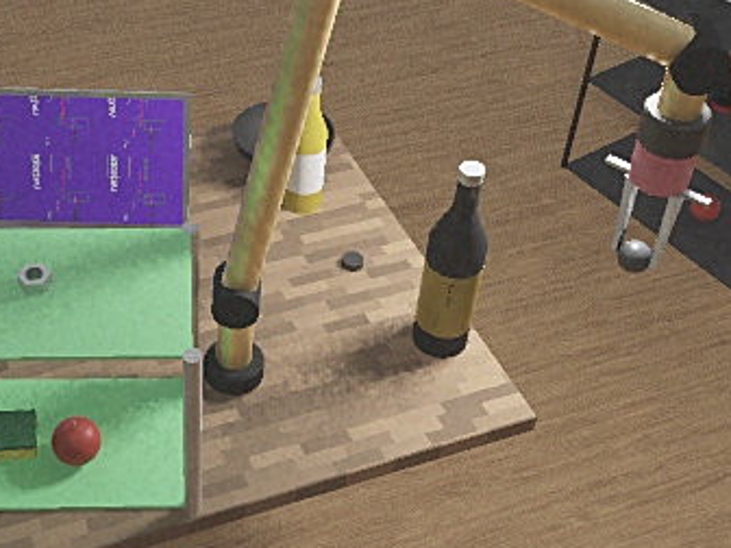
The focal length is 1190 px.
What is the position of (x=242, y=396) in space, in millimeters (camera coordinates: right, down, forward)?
(-162, 161, 1566)

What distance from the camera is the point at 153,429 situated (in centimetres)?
150.4

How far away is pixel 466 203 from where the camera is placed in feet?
4.890

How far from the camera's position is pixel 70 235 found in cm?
136.0

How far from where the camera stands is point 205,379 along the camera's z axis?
1.580m

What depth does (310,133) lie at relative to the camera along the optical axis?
1.738m

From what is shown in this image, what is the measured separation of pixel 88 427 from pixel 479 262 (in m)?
0.532

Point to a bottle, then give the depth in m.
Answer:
[453, 270], 1.539 m

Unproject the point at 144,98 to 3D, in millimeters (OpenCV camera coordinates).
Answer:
(-318, -253, 1688)

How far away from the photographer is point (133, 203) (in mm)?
1744

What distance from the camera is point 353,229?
71.86 inches

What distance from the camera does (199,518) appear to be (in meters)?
1.426

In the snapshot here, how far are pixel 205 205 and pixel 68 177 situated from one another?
0.734ft

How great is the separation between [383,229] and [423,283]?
0.257m
